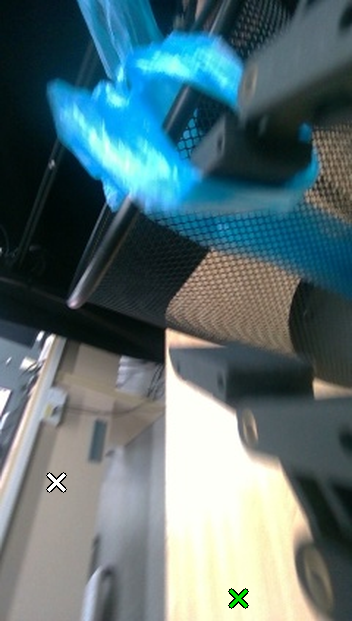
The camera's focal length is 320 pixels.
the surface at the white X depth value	1.32 meters
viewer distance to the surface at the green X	0.32 meters
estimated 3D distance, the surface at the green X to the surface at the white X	1.22 meters
